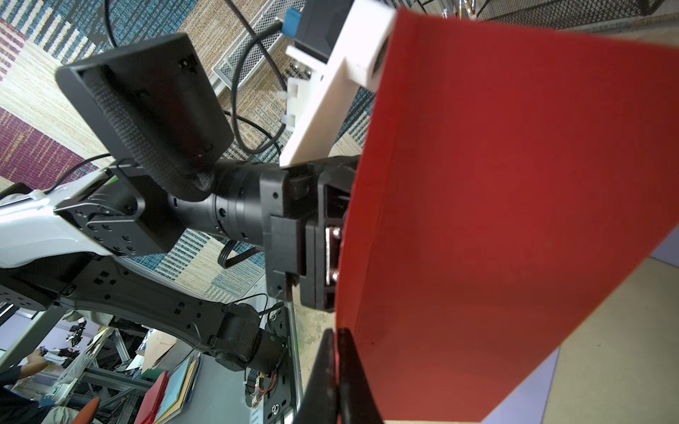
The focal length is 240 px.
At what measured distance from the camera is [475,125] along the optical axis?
0.065 metres

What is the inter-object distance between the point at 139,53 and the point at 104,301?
333 millimetres

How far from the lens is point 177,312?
358mm

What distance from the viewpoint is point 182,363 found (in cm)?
75.5

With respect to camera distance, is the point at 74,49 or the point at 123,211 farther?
the point at 74,49

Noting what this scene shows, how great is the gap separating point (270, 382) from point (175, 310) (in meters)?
0.211

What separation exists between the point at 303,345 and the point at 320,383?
0.432 meters

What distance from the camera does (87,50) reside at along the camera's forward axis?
1.520 ft

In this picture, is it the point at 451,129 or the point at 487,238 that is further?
the point at 487,238

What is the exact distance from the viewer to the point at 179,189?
0.151m

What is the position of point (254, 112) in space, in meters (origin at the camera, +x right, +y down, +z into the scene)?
(-0.199, -0.223, 0.584)

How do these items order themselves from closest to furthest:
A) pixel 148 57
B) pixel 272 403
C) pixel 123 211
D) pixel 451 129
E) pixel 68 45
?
pixel 451 129
pixel 148 57
pixel 123 211
pixel 272 403
pixel 68 45

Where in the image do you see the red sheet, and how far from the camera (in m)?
[496,220], 0.081 m

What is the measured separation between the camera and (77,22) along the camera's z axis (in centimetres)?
44.6

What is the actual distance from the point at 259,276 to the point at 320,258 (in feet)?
2.296

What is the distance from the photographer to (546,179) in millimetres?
75

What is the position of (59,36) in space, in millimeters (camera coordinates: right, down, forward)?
(-518, -304, 447)

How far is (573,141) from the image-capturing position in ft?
0.224
